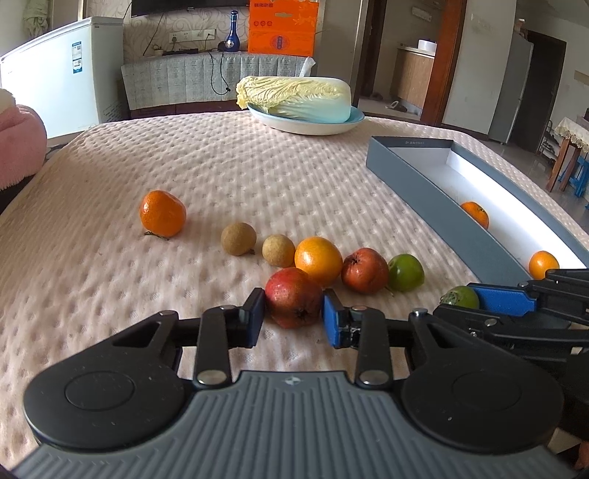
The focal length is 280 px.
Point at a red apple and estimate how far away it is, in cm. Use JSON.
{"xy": [293, 296], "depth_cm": 14.1}
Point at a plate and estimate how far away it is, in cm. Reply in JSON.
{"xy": [289, 125], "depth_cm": 38.6}
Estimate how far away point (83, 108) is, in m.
1.161
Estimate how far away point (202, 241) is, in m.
0.211
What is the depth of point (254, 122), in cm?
44.2
